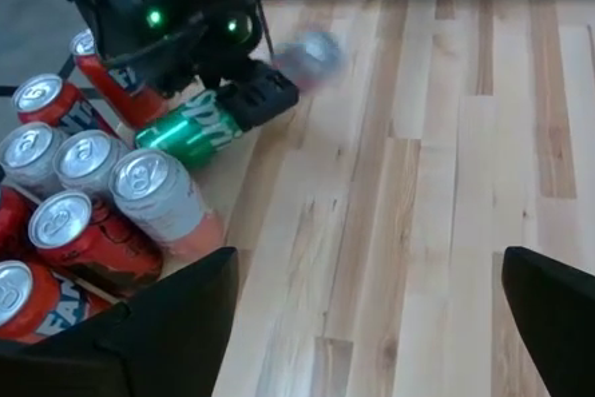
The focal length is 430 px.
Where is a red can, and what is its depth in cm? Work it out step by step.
Position in the image: (88, 241)
Endpoints: (80, 276), (113, 210)
Span in pixels = √((113 - 80)² + (276 - 210)²) = 74 px
Actual span ≈ 6.2 cm
Depth = focal length · actual span / span in pixels = 430 · 6.2 / 74 = 36.0 cm
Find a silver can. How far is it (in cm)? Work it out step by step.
Position in the image: (28, 146)
Endpoints: (18, 184), (56, 129)
Span in pixels = √((56 - 18)² + (184 - 129)²) = 67 px
Actual span ≈ 6.1 cm
Depth = focal length · actual span / span in pixels = 430 · 6.1 / 67 = 39.1 cm
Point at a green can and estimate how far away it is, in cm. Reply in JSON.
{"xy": [198, 128], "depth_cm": 42.8}
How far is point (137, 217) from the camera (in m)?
0.376
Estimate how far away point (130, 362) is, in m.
0.060
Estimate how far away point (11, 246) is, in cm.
37.2
